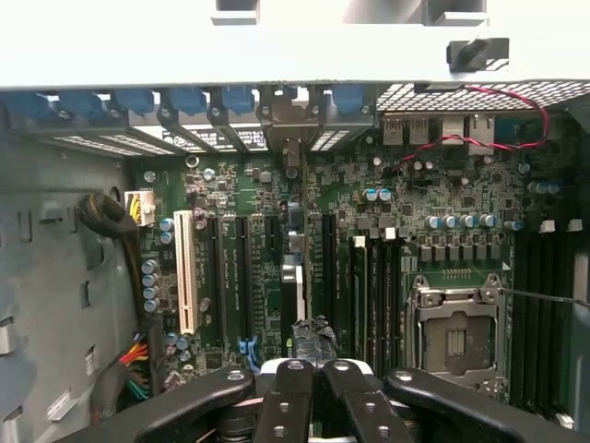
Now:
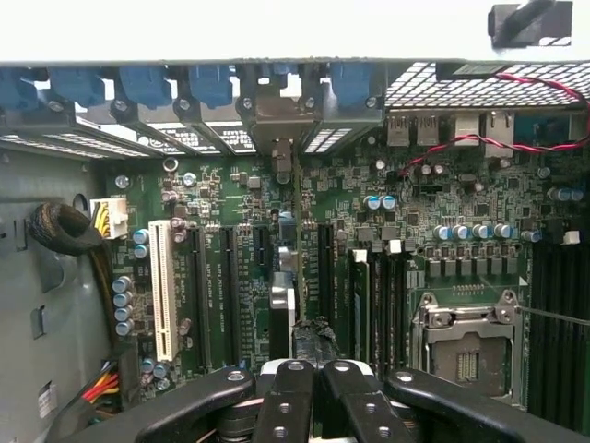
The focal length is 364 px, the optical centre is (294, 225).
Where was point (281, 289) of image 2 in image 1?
[291, 266]
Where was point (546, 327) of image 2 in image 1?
[526, 306]
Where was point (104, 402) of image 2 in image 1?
[136, 368]
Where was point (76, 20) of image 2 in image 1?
[149, 55]
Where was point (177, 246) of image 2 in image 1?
[198, 233]
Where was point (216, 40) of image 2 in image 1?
[248, 68]
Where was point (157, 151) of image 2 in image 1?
[181, 150]
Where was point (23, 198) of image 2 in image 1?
[74, 189]
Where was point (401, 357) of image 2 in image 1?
[396, 333]
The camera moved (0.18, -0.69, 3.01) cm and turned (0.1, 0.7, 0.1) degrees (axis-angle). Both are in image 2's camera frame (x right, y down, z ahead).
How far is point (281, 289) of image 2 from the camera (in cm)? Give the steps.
In image 1: (291, 266)
Lens distortion: small
With the camera's turn undone = (291, 266) rotated by (-0.1, -0.7, -0.1) degrees = (287, 267)
Shift in y = 267 - 289 = -22 px
Pixels from centre = 267 - 225 = 42 px
Depth = (focal length * move down - pixels from centre * move ahead) / shift = (364 * (-0.69) - 42 * 3.01) / (-22) = (-251.16 - 126.42) / (-22) = -377.58 / (-22) = 17.2 cm
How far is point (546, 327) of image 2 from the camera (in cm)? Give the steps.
In image 1: (526, 306)
Lens distortion: small
With the camera's turn undone = (526, 306) rotated by (-0.1, -0.7, -0.1) degrees = (520, 306)
Shift in x = 520 - 546 = -26 px
Pixels from centre = 520 - 294 = 226 px
Depth = (focal length * move right - pixels from centre * move ahead) / shift = (364 * 0.18 - 226 * 3.01) / (-26) = (65.52 - 680.26) / (-26) = -614.74 / (-26) = 23.6 cm
